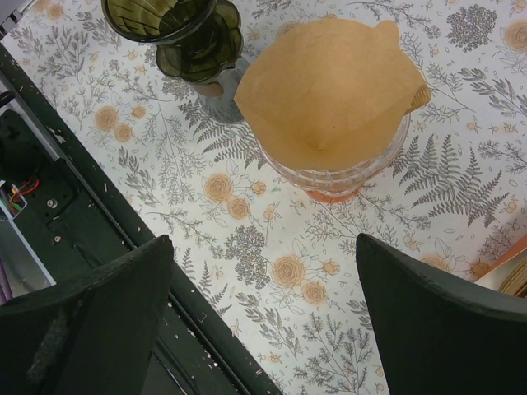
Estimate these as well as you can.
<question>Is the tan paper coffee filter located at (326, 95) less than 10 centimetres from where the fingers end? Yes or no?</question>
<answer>No</answer>
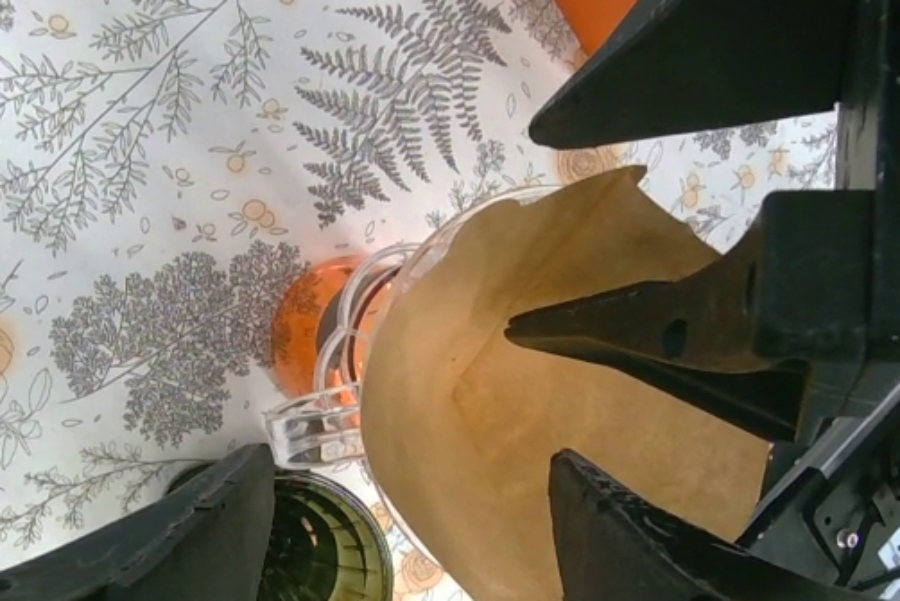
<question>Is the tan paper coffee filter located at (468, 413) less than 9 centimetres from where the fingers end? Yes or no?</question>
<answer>Yes</answer>
